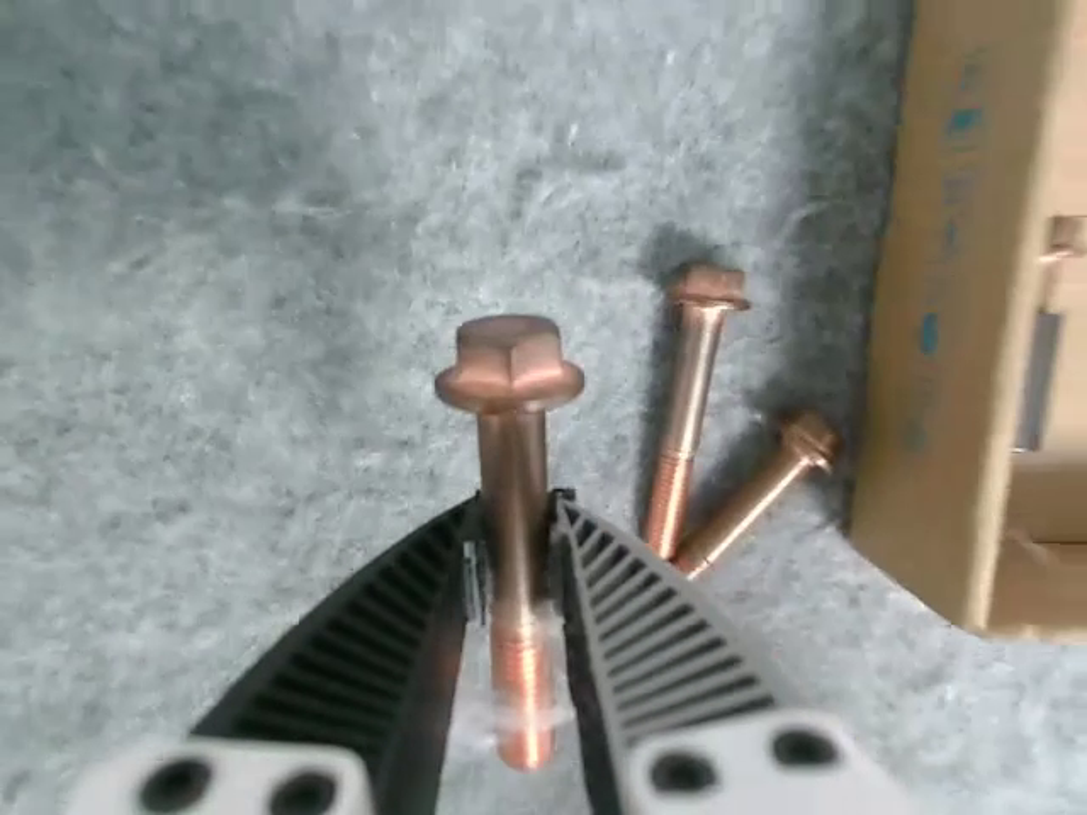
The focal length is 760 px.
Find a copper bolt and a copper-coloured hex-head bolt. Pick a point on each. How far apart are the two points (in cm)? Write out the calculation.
Copper bolt: at (809, 442), depth ≈ 18.9 cm
Copper-coloured hex-head bolt: at (707, 289), depth ≈ 18.1 cm
Offset across the image ≈ 4.5 cm
Depth offset = 18.9 - 18.1 = 0.8 cm
Total distance = √(offset across the image² + depth offset²) = √(4.5² + 0.8²) = 4.6 cm
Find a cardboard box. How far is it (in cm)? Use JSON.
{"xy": [972, 522], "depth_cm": 15.6}
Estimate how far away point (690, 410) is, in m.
0.190
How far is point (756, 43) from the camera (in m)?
0.185
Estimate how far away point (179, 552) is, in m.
0.195
